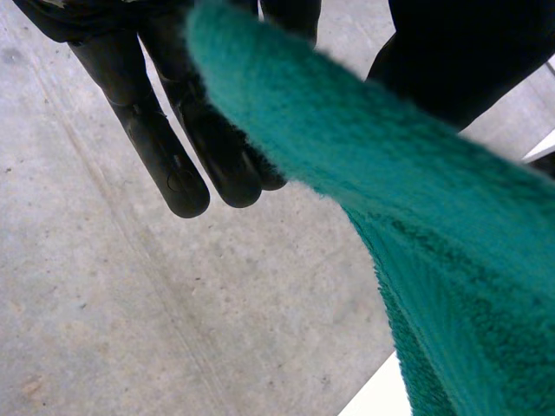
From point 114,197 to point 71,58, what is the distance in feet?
1.181

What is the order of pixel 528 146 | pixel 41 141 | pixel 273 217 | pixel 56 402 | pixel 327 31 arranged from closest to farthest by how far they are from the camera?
pixel 56 402
pixel 41 141
pixel 273 217
pixel 327 31
pixel 528 146

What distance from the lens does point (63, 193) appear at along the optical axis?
0.680m

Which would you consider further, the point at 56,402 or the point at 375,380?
the point at 375,380

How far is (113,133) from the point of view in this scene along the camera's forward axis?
0.768 m

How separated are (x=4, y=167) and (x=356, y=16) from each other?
1331 mm

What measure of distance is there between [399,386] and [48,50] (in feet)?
3.545

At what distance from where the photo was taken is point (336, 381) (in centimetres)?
79.2

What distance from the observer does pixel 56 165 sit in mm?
692

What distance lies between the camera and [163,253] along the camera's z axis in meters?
0.725

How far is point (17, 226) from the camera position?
626 millimetres

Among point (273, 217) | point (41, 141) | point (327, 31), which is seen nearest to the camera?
point (41, 141)

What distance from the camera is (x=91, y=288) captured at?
0.643 metres

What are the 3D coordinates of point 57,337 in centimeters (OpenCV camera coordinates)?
(-38.8, 22.3, 59.3)

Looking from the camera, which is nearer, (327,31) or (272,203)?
(272,203)

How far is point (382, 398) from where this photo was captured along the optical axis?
28.29 inches

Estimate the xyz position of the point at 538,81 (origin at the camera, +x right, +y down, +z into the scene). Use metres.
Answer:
(1.572, -0.780, 2.035)

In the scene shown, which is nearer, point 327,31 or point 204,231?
point 204,231

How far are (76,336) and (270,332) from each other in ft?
1.259

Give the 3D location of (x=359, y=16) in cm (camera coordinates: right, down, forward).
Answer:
(33.5, -80.8, 139.8)

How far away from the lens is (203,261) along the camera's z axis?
0.757 meters

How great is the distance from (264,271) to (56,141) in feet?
1.740

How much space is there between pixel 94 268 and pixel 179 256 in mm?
162
